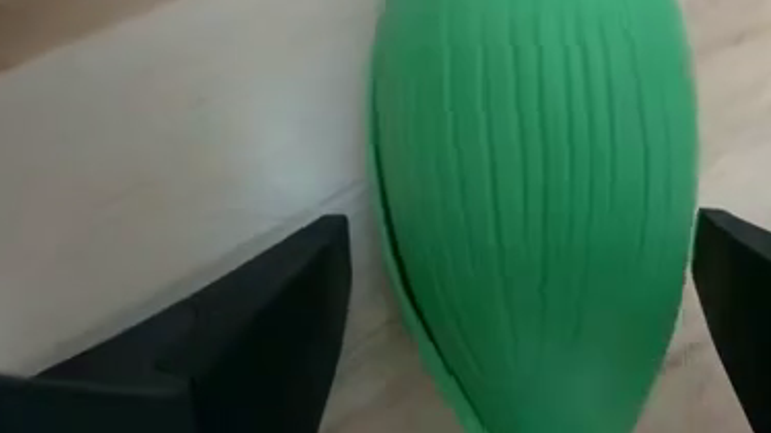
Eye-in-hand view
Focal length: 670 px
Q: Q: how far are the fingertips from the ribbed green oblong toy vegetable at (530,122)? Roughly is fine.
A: Something like 3 cm.
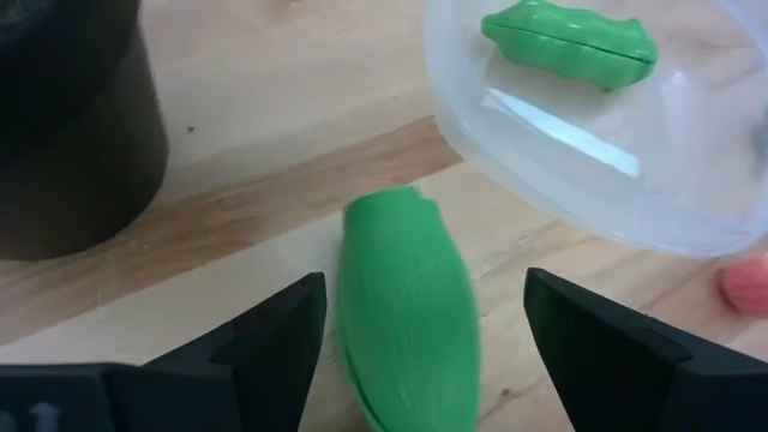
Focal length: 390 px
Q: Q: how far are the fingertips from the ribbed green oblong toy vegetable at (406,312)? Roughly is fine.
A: Something like 1 cm.
